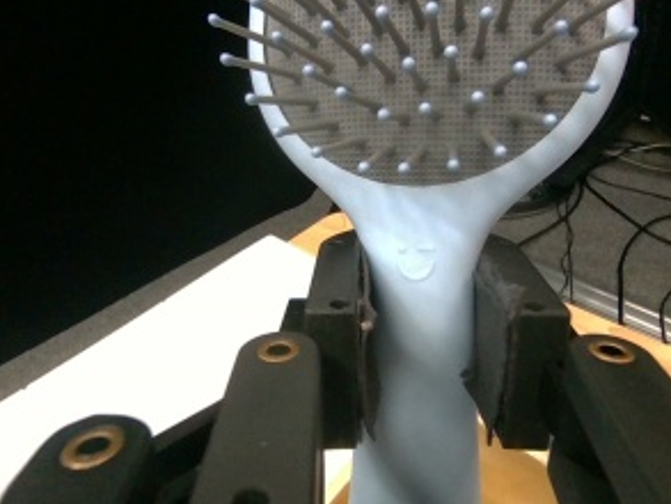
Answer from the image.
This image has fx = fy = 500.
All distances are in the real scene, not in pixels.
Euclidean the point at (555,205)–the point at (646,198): 10.8 in.
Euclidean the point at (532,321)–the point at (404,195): 1.1 in.
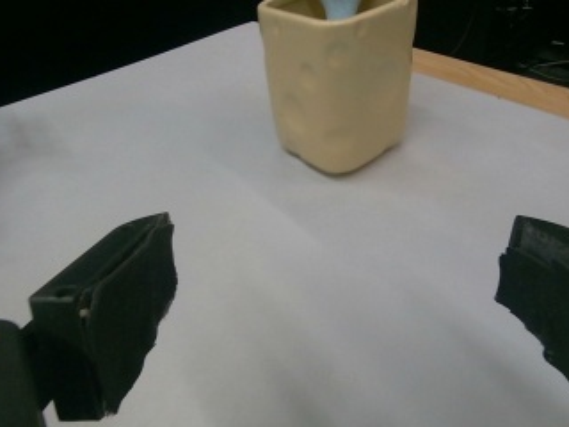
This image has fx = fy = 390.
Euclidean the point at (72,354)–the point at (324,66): 8.1 in.
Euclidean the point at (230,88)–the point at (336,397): 13.6 in.
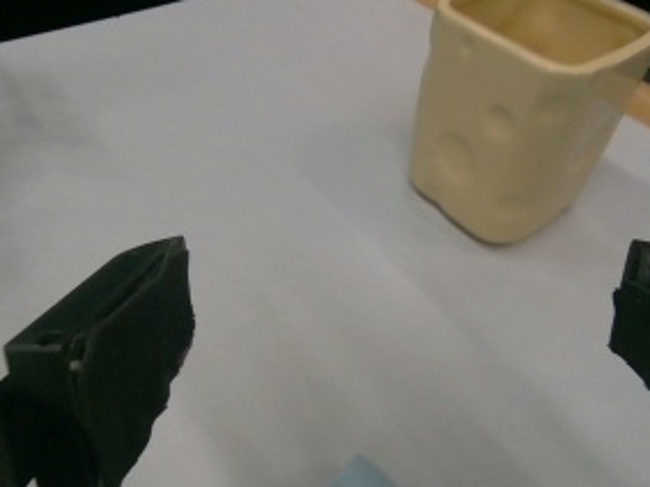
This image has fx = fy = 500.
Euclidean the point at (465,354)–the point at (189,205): 6.8 in.
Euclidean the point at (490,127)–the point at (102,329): 7.8 in.
